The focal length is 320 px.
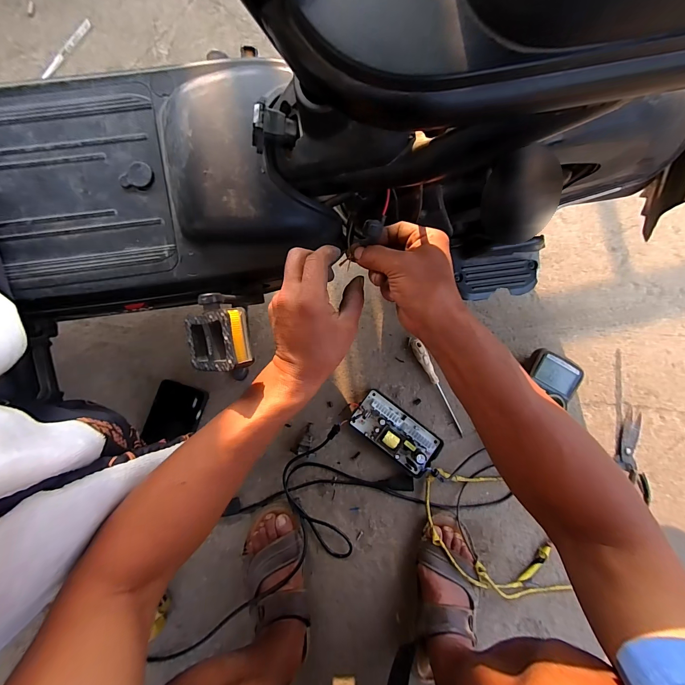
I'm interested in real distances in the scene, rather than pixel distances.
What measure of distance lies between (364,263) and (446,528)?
0.504 meters

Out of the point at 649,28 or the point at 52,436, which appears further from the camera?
the point at 52,436

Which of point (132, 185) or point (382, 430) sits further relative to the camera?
point (382, 430)

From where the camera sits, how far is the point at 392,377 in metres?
0.637

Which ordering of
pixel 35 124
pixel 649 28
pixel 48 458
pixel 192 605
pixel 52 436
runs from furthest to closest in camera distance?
pixel 192 605 > pixel 35 124 > pixel 52 436 > pixel 48 458 > pixel 649 28

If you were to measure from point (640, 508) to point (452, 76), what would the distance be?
1.168 feet

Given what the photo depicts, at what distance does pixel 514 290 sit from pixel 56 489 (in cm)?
56.6

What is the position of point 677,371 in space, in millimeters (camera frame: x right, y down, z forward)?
(662, 57, 637)

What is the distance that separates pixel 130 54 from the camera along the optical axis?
0.729 metres

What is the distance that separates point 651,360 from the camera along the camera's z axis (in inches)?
25.36

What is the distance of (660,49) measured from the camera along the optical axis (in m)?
0.148

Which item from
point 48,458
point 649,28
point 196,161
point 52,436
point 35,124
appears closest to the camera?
point 649,28

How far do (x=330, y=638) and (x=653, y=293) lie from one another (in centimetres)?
90.8

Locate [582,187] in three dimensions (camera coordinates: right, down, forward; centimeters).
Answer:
(28.5, -18.4, 38.3)

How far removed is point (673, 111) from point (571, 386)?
1.389 feet

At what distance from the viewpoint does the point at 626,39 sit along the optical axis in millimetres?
144

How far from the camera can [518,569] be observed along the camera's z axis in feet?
1.890

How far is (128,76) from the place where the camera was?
35.2cm

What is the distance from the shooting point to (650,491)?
0.594 metres

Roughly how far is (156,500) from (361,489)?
406mm

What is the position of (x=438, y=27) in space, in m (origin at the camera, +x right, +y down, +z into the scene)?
(0.043, -0.142, 0.145)

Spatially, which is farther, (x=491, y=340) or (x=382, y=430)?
(x=382, y=430)

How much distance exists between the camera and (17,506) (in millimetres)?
215
